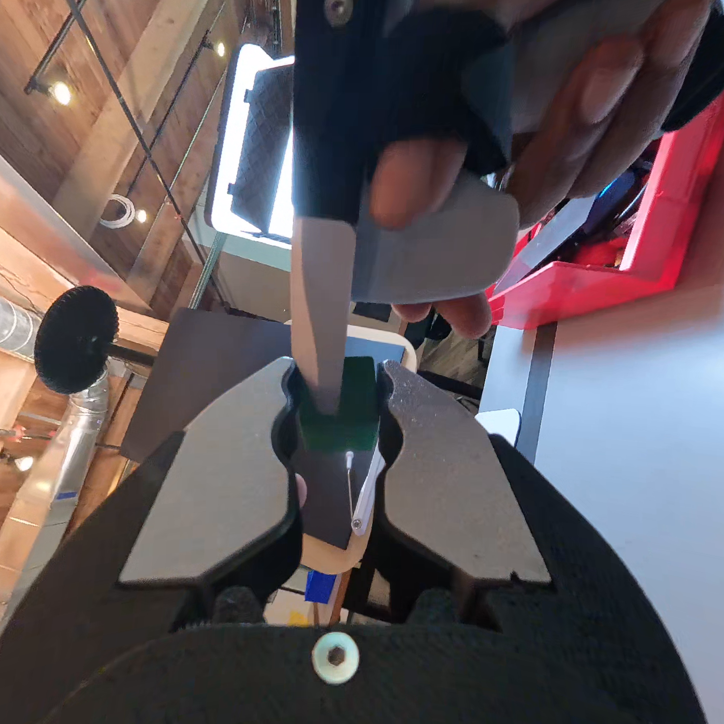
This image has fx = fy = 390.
Operator: Could you estimate how far the small green cube seen at <343, 414> is from the camera (centimeters)? A rough figure will do.
Robot: 12cm
Operator: Depth of the spot at pixel <45, 354> minus depth of the spot at pixel <249, 133> (centimeters)? A rough figure will do.
Robot: 74cm
Operator: Tell me: the spot at pixel <289, 5> or the spot at pixel <62, 321>, which is nearer the camera?
Robot: the spot at pixel <62, 321>
Operator: What is the distance between the camera and the spot at pixel <27, 65> (centimeters)? A rough figure will do.
Robot: 253cm
Operator: Which of the spot at pixel <639, 63> and the spot at pixel <718, 261> is at the front, depth-wise?
Robot: the spot at pixel <639, 63>
Operator: What's the spatial distance between the small green cube seen at <343, 414> and the spot at pixel <289, 5> (centimeters)? A rough figure will do.
Robot: 672cm
Operator: Give the 3D distance separating the spot at pixel <249, 133> and the spot at pixel <45, 354>. Report lengths in centimeters. A rough figure will do.
Robot: 119cm
Operator: Kindly provide the distance between the spot at pixel <639, 63> and the spot at pixel <62, 321>. Report lengths in centimeters. A rough figure will do.
Robot: 157cm
